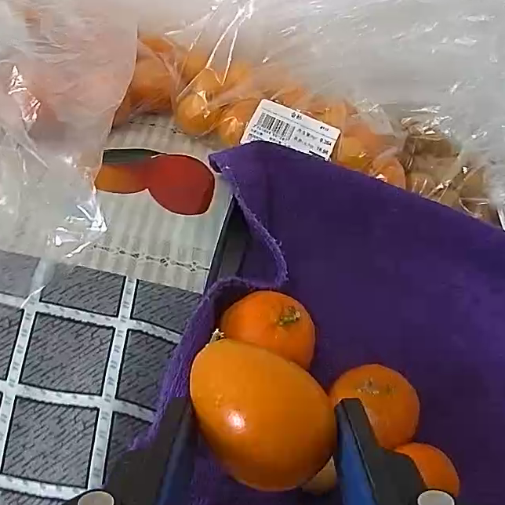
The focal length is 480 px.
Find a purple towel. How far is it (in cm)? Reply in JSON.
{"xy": [504, 337], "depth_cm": 27.6}
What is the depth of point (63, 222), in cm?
19.4
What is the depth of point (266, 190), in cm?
25.2
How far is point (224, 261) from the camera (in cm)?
21.0
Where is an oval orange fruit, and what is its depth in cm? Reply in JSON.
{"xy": [264, 418], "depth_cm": 10.2}
